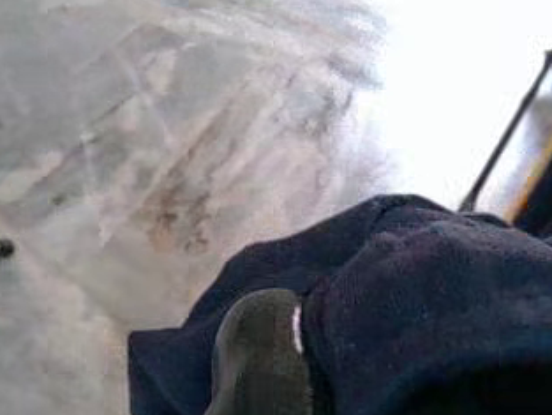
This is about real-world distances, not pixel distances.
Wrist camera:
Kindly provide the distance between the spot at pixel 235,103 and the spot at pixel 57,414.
0.84 m
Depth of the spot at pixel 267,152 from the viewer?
1.45 m
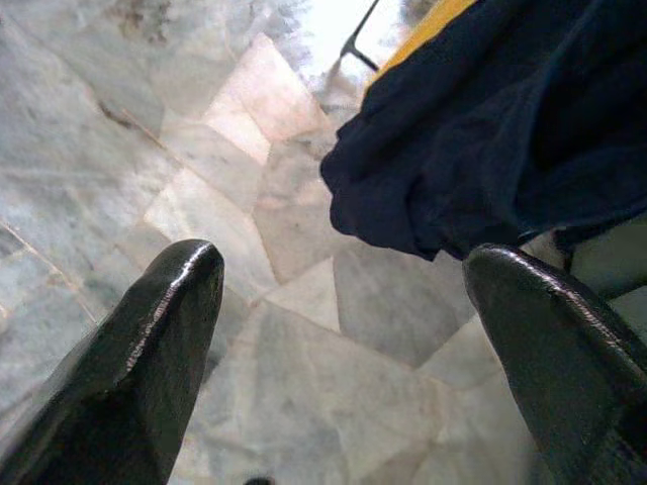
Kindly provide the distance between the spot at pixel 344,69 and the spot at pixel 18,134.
0.82 m
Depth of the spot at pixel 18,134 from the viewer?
0.73 m
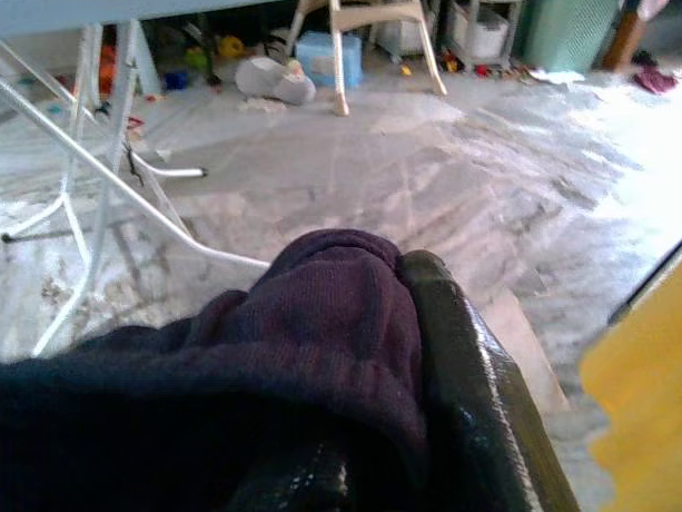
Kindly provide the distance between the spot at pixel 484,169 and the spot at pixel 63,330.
1.33 m
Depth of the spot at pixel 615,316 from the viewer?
1.07 m
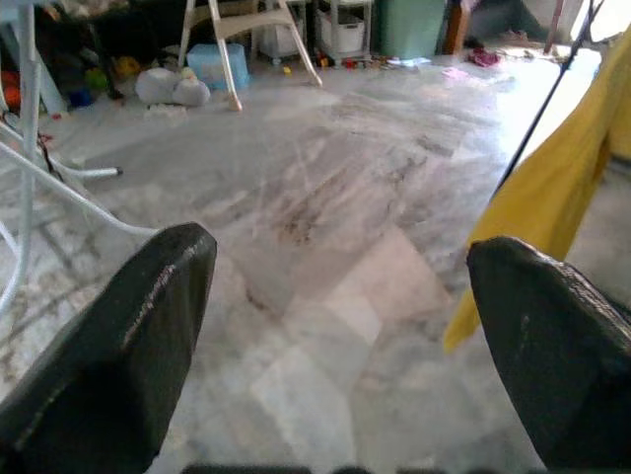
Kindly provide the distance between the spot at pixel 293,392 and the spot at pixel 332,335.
0.16 m
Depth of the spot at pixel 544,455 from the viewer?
0.07 m
